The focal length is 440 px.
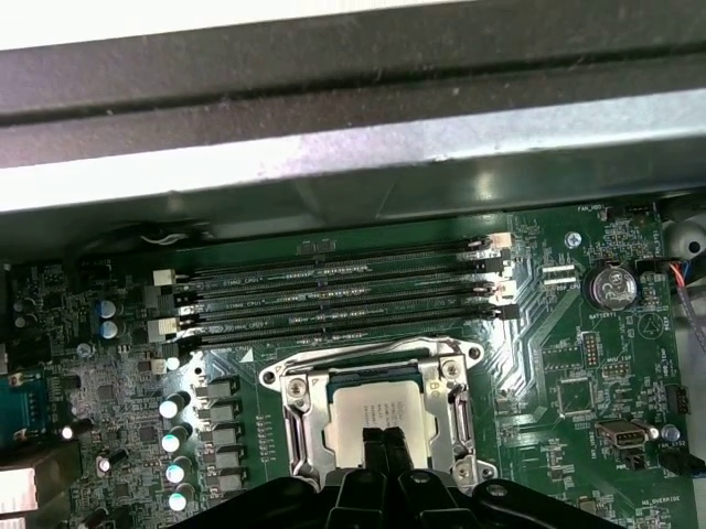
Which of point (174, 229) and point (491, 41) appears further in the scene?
point (174, 229)

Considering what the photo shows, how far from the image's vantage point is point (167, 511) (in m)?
0.198

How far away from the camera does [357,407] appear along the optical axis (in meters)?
0.192

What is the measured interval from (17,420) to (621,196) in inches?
11.31

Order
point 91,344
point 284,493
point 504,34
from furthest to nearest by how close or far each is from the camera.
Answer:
point 91,344 > point 284,493 > point 504,34

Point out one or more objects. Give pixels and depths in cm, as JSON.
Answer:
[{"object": "cpu cover", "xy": [299, 425], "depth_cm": 19.4}]

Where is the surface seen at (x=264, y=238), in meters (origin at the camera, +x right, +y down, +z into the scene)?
(-0.040, -0.015, 0.200)

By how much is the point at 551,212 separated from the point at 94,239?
19.3 cm

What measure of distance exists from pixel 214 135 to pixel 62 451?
0.646ft

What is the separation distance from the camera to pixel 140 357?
7.82 inches

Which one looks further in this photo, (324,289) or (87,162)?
(324,289)

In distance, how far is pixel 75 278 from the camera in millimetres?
194

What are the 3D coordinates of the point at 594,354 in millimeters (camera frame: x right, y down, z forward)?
(113, 39, 202)

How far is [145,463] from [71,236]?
4.31 inches

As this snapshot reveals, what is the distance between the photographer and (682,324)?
218mm

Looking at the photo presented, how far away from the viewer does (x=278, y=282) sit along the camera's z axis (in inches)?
7.81

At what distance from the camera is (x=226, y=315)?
0.197 m

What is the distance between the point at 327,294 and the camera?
0.652 ft
